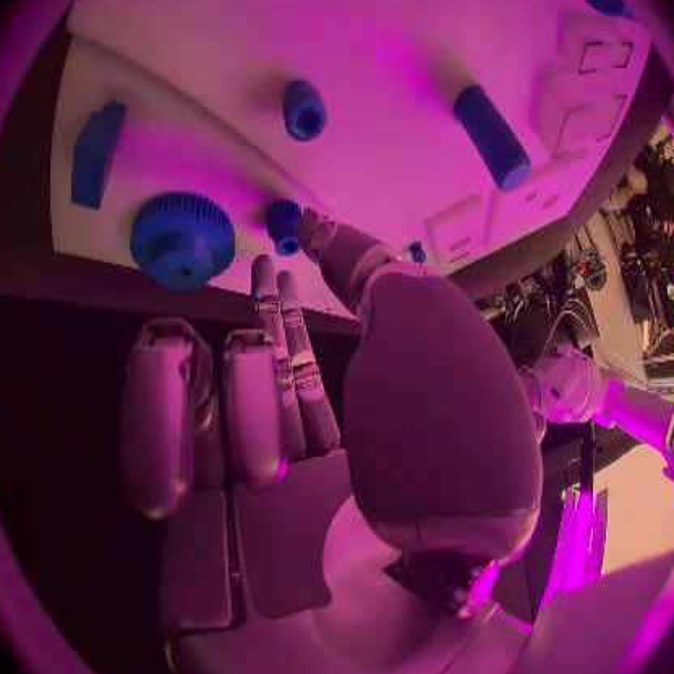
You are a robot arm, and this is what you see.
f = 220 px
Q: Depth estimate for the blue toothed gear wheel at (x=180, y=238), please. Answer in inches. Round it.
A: About 3 inches
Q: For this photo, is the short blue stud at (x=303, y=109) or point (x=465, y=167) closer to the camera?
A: The short blue stud at (x=303, y=109)
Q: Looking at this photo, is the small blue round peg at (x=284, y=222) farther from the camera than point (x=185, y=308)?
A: No
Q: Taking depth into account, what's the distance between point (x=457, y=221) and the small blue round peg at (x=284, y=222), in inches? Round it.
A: About 6 inches
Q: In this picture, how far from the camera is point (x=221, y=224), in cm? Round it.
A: About 10 centimeters
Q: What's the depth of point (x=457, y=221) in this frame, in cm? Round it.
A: About 16 centimeters
